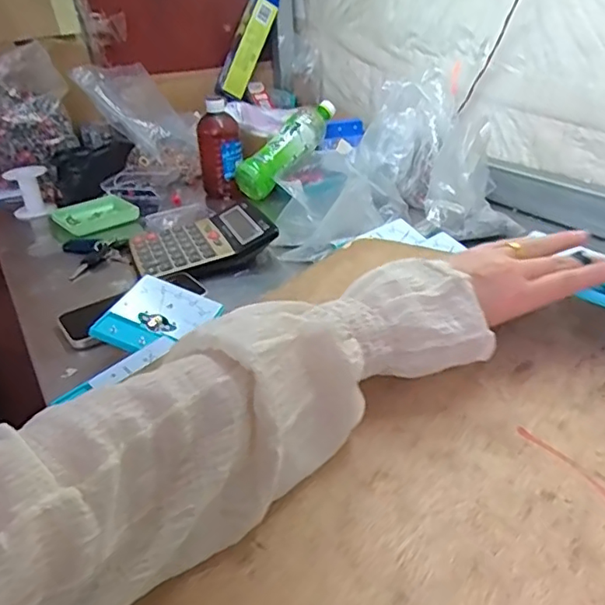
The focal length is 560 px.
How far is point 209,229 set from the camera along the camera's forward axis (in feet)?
2.59

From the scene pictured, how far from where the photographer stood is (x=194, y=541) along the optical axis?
0.29 m

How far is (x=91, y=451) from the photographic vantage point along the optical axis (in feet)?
0.77

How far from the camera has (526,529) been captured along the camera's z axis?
308 mm

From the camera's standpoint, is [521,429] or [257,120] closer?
[521,429]

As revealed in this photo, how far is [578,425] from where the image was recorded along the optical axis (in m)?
0.38

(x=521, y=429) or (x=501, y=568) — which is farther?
(x=521, y=429)

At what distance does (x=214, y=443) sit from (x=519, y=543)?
17.2 centimetres

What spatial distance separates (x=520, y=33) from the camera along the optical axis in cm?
80.6

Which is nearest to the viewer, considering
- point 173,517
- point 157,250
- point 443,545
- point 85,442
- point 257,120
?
point 85,442

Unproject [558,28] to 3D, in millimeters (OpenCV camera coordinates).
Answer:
(342, -366, 752)

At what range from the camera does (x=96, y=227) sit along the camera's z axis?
880 millimetres

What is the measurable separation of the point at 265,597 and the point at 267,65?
1.22 m

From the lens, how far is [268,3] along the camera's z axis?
46.98 inches

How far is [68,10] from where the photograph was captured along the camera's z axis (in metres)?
1.12

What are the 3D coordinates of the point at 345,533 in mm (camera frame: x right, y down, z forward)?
(24, 128, 312)

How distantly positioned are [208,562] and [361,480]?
0.335 ft

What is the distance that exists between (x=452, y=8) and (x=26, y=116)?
75.0cm

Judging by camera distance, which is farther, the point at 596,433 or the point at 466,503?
the point at 596,433

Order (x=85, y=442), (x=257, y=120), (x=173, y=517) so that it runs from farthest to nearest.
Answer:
1. (x=257, y=120)
2. (x=173, y=517)
3. (x=85, y=442)

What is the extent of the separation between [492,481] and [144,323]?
370mm

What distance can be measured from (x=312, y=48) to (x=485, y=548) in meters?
1.15

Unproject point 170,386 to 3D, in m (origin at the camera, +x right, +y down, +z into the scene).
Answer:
(-0.064, 0.041, 0.275)
